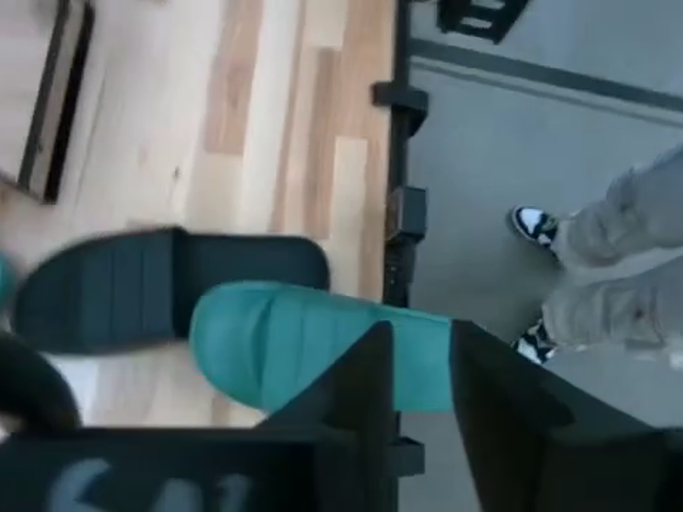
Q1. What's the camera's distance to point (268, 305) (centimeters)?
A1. Approx. 36.1 centimeters.

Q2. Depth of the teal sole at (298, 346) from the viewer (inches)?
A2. Approx. 13.8 inches.

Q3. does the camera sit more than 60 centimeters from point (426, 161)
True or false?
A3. True.

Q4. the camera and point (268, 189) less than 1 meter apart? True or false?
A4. True.

